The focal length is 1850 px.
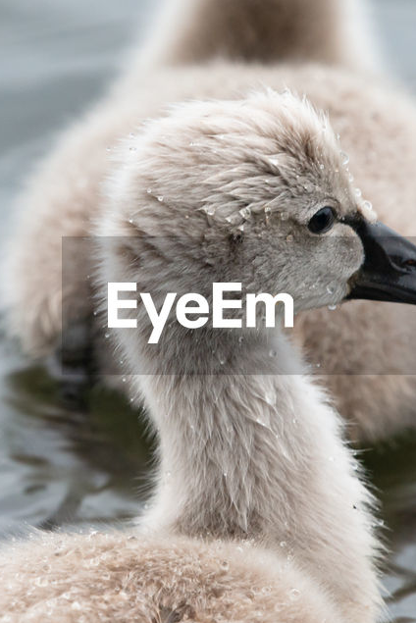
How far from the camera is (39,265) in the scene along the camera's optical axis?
13.8 feet

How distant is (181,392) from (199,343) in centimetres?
9

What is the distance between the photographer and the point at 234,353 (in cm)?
320

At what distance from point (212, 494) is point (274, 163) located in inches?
23.0

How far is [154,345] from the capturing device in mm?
3204

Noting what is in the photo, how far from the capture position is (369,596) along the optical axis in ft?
10.7

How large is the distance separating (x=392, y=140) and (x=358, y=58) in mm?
813

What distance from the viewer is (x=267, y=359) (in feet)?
10.6

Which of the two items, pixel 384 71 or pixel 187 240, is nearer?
pixel 187 240

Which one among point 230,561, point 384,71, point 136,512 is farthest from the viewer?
point 384,71

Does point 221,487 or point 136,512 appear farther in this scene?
point 136,512

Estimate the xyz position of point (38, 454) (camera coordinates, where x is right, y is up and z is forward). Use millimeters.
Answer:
(-378, -320, 4134)

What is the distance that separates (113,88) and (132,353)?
184 centimetres

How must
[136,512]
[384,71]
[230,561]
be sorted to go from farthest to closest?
[384,71]
[136,512]
[230,561]

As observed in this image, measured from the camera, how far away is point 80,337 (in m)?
4.19

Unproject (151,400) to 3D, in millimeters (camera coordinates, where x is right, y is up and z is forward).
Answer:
(-100, -158, 3279)

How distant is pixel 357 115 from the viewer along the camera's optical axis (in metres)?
4.16

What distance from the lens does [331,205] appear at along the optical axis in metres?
3.19

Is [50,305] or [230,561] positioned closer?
[230,561]

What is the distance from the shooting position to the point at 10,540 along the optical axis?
3.28 m

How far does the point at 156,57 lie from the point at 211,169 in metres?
1.92

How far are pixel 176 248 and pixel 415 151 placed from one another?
3.97 feet

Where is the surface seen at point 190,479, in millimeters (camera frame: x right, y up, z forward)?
(-30, -289, 3190)
